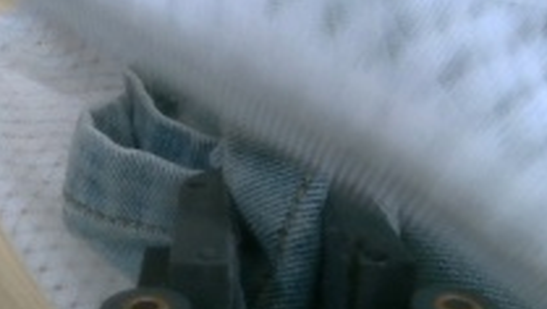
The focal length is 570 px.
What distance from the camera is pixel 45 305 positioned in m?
0.152

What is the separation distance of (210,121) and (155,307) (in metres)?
0.063

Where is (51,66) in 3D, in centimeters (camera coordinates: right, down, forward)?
(-7.4, -2.9, 18.4)

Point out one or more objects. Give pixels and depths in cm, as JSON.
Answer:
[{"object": "jeans", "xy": [132, 179], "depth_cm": 12.8}]

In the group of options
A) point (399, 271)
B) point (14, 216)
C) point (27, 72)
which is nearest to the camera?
point (399, 271)

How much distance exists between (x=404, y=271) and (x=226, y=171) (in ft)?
0.140

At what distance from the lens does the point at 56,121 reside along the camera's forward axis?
175 mm

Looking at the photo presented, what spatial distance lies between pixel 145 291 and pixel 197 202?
23 millimetres

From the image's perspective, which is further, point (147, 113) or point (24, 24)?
point (24, 24)

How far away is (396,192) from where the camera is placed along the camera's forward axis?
0.347 feet

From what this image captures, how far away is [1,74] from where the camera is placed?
0.179 metres

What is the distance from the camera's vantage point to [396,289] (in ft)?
0.253

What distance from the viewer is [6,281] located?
0.498 ft

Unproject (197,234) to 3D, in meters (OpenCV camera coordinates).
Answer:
(-0.011, 0.012, 0.083)

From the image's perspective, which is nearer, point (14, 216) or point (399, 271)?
point (399, 271)

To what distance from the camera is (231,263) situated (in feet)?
0.262

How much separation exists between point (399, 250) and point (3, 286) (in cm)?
11.9

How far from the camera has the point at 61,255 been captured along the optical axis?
15.4 centimetres
